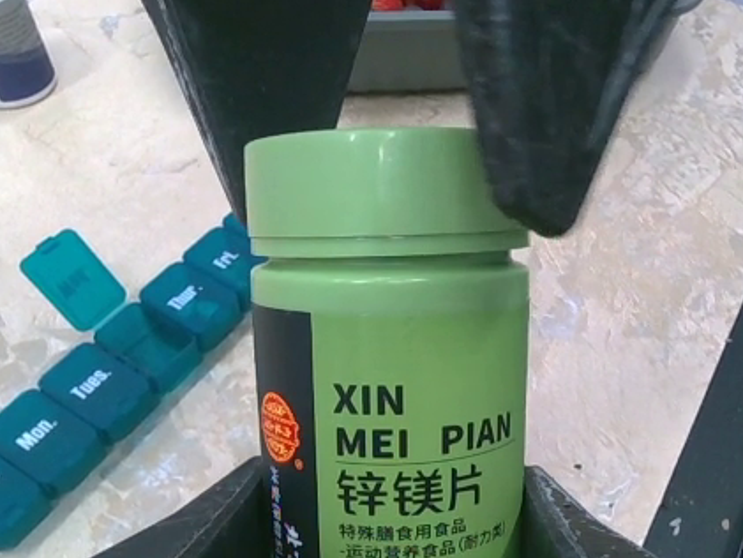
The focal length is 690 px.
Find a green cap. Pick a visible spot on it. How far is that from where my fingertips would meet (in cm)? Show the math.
Where the fingertips would meet: at (396, 483), depth ≈ 14.8 cm
Green cap: at (366, 191), depth ≈ 9.8 cm
Forward = object depth - fingertip depth = 9.8 - 14.8 = -5.0 cm
Right of the fingertips ≈ -0.2 cm
Down from the fingertips ≈ -5.0 cm
Straight-line distance = √(forward² + right² + down²) = √((-5.0)² + (-0.2)² + (-5.0)²) = 7.1 cm
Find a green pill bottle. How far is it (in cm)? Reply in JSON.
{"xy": [390, 294], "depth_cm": 9.9}
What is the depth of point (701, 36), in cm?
52.6
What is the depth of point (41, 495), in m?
0.262
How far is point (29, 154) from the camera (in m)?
0.391
